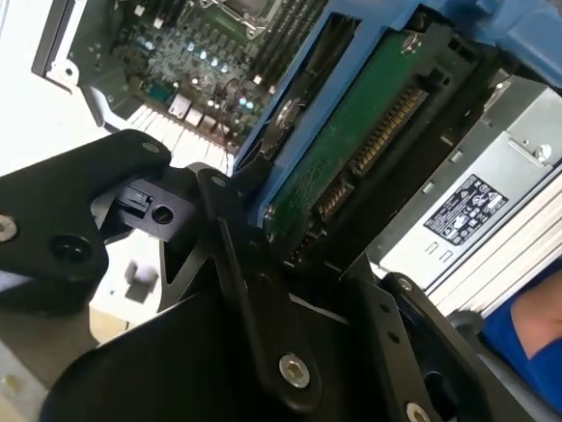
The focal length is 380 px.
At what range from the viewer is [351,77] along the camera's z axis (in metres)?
0.117

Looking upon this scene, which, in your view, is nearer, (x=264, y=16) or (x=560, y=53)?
(x=560, y=53)

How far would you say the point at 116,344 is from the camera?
0.211ft

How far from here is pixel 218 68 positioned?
1.389 feet

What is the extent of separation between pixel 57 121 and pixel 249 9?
0.226m

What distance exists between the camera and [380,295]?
0.105 meters

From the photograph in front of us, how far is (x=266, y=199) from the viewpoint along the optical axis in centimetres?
13.3

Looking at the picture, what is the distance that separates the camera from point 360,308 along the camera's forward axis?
3.92 inches

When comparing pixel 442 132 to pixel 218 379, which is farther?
pixel 442 132

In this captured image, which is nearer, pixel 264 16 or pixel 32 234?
pixel 32 234

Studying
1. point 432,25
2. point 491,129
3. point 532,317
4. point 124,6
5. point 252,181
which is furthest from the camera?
point 532,317

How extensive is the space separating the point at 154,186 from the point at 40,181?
0.030m

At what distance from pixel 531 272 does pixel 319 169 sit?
665mm

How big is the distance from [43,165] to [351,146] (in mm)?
76

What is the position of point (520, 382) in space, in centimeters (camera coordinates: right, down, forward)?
(38.7, 27.7, 62.8)

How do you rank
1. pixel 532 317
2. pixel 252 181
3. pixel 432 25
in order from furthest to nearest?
pixel 532 317
pixel 252 181
pixel 432 25

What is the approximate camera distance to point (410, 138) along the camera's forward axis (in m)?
0.098

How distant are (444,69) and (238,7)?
0.362 m

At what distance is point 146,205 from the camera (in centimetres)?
10.5

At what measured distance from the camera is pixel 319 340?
0.089m

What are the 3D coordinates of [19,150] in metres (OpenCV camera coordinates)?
(-0.336, -0.078, 0.476)

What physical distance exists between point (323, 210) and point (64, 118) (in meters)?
0.274

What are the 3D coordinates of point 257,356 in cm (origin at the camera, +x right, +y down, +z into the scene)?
(-0.4, 2.5, 6.6)
